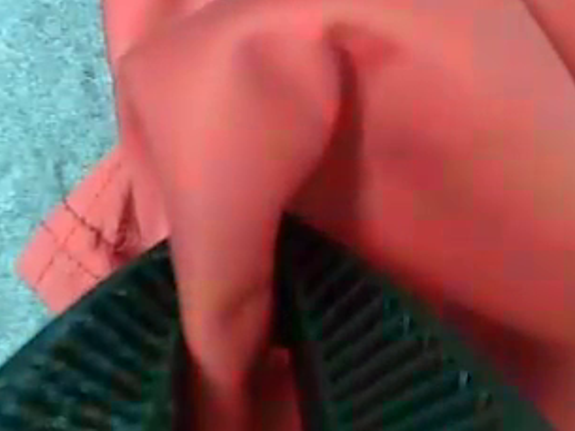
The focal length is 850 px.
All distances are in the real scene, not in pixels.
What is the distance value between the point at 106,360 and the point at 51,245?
81mm

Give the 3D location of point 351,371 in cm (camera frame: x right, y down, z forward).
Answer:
(0.8, 1.8, 10.3)

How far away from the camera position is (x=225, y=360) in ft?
0.40

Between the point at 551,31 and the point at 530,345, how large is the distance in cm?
5.5

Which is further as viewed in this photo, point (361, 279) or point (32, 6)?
point (32, 6)

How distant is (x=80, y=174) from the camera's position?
0.18 metres

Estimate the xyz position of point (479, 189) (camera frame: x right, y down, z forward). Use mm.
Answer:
(31, -4, 139)

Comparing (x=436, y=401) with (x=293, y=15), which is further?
(x=293, y=15)

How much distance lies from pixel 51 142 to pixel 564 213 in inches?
3.99

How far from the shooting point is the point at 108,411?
3.74 inches

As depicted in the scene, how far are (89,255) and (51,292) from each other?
14 mm

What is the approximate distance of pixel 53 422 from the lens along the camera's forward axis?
0.09 meters

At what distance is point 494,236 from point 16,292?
101mm

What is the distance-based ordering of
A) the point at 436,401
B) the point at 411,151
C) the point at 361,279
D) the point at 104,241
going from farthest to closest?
the point at 104,241
the point at 411,151
the point at 361,279
the point at 436,401

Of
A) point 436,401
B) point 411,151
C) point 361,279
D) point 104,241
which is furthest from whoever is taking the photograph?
point 104,241

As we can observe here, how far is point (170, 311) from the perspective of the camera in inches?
4.48

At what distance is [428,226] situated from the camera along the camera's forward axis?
14.5 centimetres

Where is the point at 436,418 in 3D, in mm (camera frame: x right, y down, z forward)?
(16, 21, 94)

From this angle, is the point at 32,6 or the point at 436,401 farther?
the point at 32,6

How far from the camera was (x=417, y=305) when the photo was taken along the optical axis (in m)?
0.11

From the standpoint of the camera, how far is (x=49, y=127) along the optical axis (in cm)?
17.5

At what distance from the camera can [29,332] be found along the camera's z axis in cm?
18.6

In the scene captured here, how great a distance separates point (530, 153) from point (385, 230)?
2.8 centimetres
